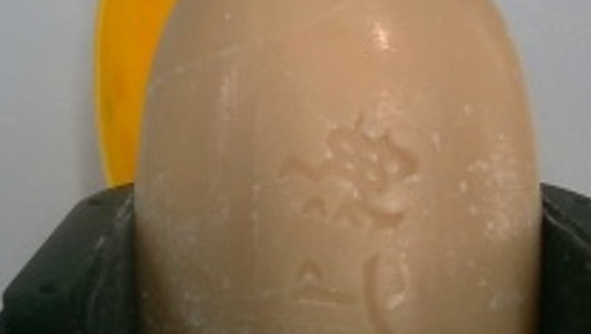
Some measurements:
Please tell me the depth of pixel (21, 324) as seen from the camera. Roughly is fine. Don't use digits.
Six centimetres
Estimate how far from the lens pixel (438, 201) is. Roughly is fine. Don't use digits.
Seven centimetres
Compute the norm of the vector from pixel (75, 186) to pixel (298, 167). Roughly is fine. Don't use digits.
Thirteen centimetres
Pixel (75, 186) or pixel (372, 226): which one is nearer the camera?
Pixel (372, 226)
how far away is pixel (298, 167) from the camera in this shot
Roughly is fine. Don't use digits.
Seven centimetres
